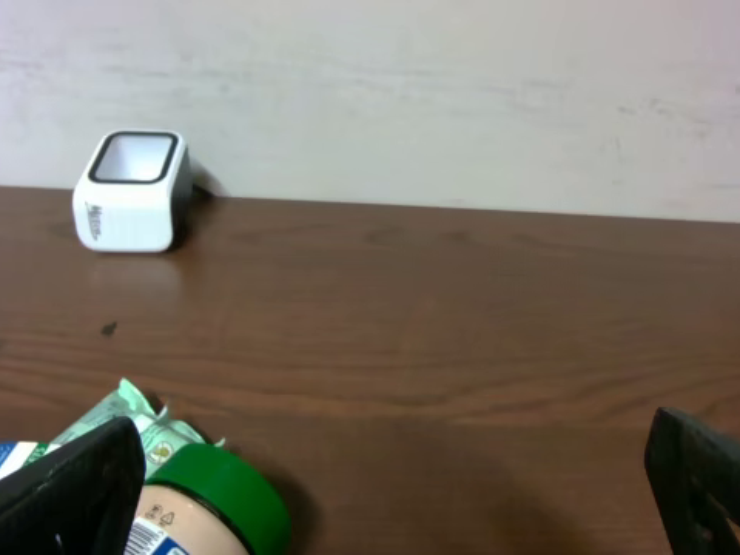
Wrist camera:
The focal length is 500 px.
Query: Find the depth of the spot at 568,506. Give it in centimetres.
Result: about 27.3 centimetres
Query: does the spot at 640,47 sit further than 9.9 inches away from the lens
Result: yes
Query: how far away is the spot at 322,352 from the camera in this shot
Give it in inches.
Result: about 14.9 inches
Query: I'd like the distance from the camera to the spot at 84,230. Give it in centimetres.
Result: about 47.6 centimetres
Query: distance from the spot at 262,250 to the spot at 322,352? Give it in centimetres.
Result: about 17.0 centimetres
